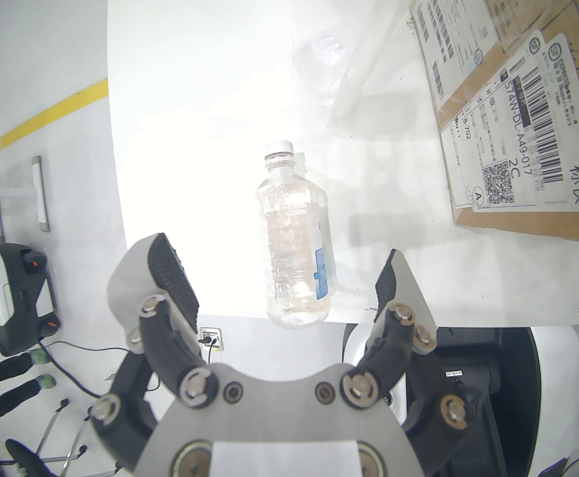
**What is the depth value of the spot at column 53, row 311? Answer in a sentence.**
It's about 1.340 m away.

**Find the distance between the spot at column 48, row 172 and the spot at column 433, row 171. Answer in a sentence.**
I'd say 2.022 m.

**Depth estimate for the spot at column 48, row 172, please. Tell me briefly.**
1.292 m or so.

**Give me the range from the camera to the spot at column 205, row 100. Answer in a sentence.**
It's 0.265 m away.

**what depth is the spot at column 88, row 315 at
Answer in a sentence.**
Its depth is about 1.242 m.

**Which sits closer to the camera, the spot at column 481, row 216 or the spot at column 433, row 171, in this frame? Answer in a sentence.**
That's the spot at column 481, row 216.

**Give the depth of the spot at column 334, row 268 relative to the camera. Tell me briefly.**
Close to 0.244 m.

